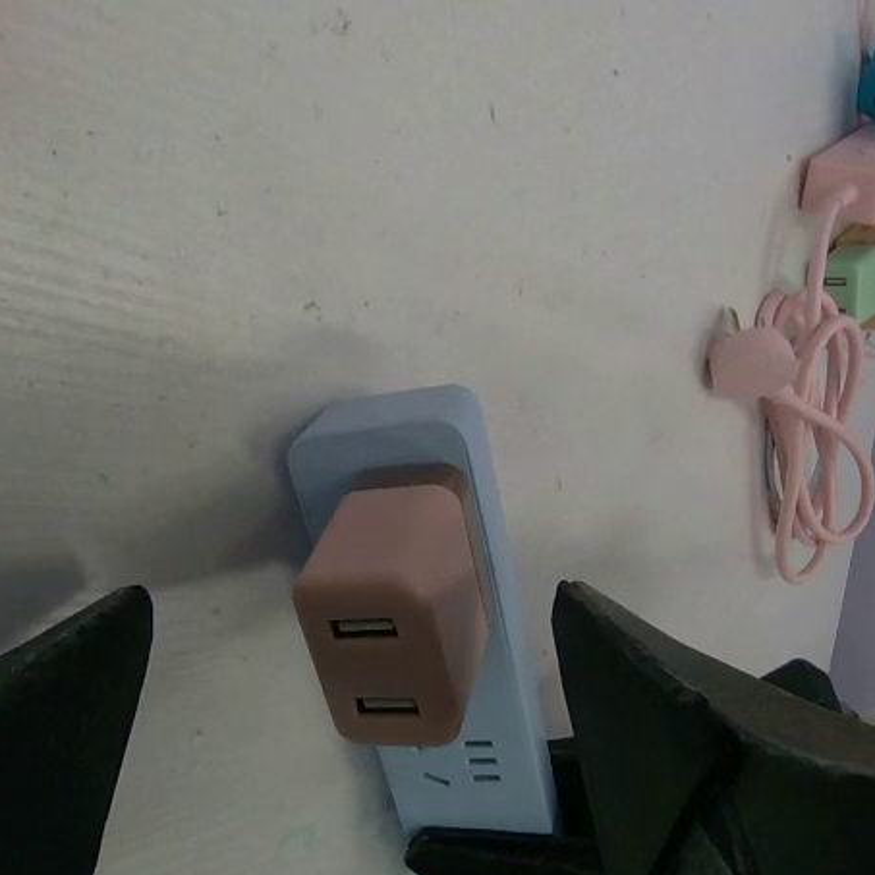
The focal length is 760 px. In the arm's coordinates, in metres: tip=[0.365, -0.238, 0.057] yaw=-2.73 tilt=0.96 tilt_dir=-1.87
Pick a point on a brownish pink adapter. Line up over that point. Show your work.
Brownish pink adapter: at (389, 593)
Where the gripper would land: (353, 594)
Error right in the image ≈ -0.007 m (measured parallel to the ground, though from here the point appears right of the landing spot)
Error up in the image ≈ 0.006 m
Image right, in the arm's axes = (cos(yaw), sin(yaw)) = (cos(-2.73), sin(-2.73)) = (-0.916, -0.400)
Image up, in the arm's axes = (-sin(yaw), cos(yaw)) = (0.400, -0.916)
Move = error right * image right + error up * image up = -0.007 * (-0.916, -0.400) + 0.006 * (0.400, -0.916) = (0.009, -0.003) m
Goal = tip + move = (0.365, -0.238) + (0.009, -0.003) = (0.374, -0.241) m
Length of the move = sqrt(0.009^2 + (-0.003)^2) = 0.009 m
Lined up to begin with (within 0.02 m)? 0.009 < 0.02, so yes
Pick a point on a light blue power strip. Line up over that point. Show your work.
Light blue power strip: at (487, 781)
Where the gripper would land: (353, 594)
Error right in the image ≈ 0.056 m
Error up in the image ≈ -0.068 m
Image right, in the arm's axes = (cos(yaw), sin(yaw)) = (cos(-2.73), sin(-2.73)) = (-0.916, -0.400)
Image up, in the arm's axes = (-sin(yaw), cos(yaw)) = (0.400, -0.916)
Move = error right * image right + error up * image up = 0.056 * (-0.916, -0.400) + (-0.068) * (0.400, -0.916) = (-0.078, 0.040) m
Goal = tip + move = (0.365, -0.238) + (-0.078, 0.040) = (0.287, -0.198) m
Length of the move = sqrt((-0.078)^2 + 0.040^2) = 0.088 m
Lined up to begin with (within 0.02 m)? 0.088 >= 0.02, so no
